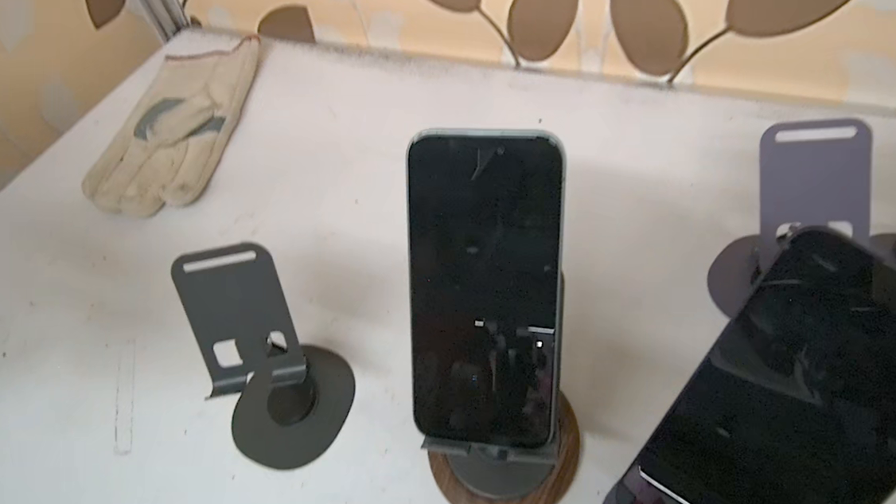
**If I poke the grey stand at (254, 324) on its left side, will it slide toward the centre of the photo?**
yes

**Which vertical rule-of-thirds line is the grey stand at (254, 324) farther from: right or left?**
right

